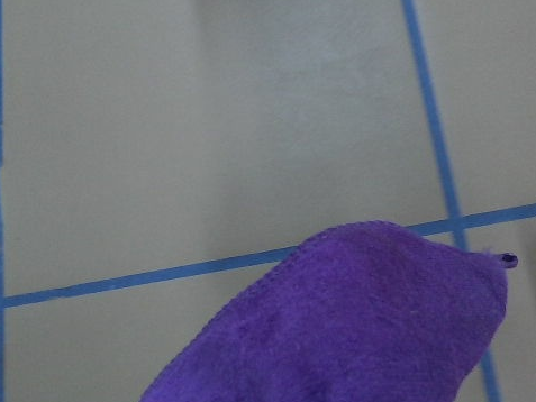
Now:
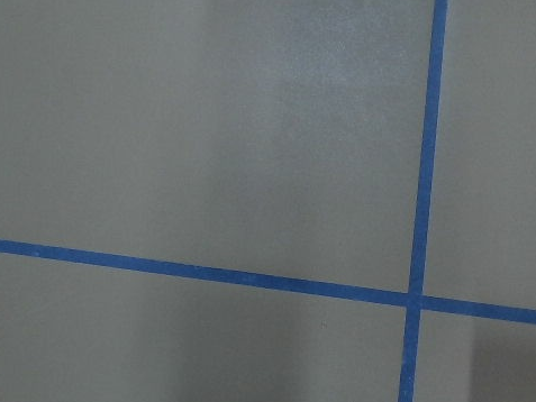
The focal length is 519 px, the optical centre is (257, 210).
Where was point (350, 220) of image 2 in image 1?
[377, 172]
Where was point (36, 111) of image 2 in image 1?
[79, 166]
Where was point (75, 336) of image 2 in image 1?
[167, 346]
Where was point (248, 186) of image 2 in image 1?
[279, 171]
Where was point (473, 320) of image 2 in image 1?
[517, 224]
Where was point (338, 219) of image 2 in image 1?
[366, 174]
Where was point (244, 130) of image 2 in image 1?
[260, 125]
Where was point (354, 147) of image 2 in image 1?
[361, 109]
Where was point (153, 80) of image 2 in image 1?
[170, 109]
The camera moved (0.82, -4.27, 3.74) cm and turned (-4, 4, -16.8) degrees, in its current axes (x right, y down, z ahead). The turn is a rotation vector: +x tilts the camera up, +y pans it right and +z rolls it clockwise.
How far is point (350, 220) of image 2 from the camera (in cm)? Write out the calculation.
In image 1: (377, 172)
Lens distortion: small
Corrected for the turn = (377, 172) rotated by (4, -4, 16.8) degrees = (351, 168)
Shift in y = 168 - 220 = -52 px
Pixels from centre = 168 - 210 = -42 px
Depth = (focal length × move down - pixels from centre × move ahead) / shift = (519 × (-4.27) - (-42) × 3.74) / (-52) = (-2216.13 - (-157.08)) / (-52) = -2059.05 / (-52) = 39.6 cm
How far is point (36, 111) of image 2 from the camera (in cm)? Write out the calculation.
In image 1: (79, 166)
Lens distortion: small
Corrected for the turn = (79, 166) rotated by (4, -4, 16.8) degrees = (62, 71)
Shift in y = 71 - 111 = -40 px
Pixels from centre = 71 - 210 = -139 px
Depth = (focal length × move down - pixels from centre × move ahead) / shift = (519 × (-4.27) - (-139) × 3.74) / (-40) = (-2216.13 - (-519.86)) / (-40) = -1696.27 / (-40) = 42.4 cm
